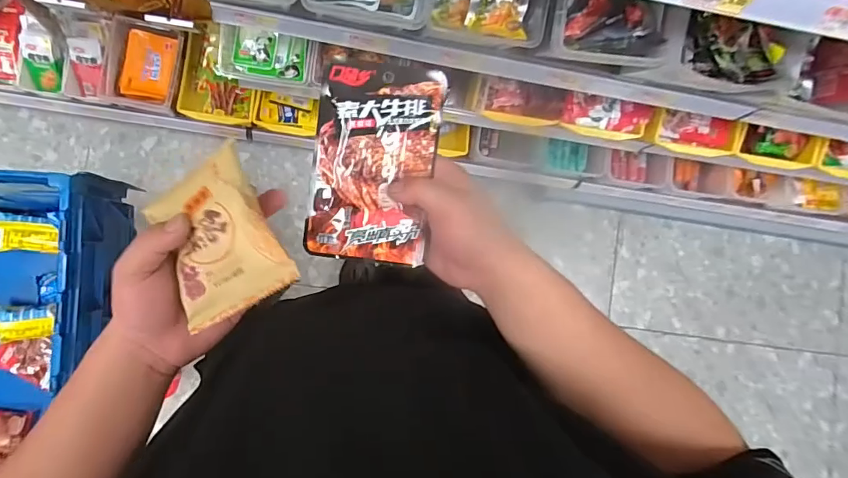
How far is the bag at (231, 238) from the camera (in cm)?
32.3
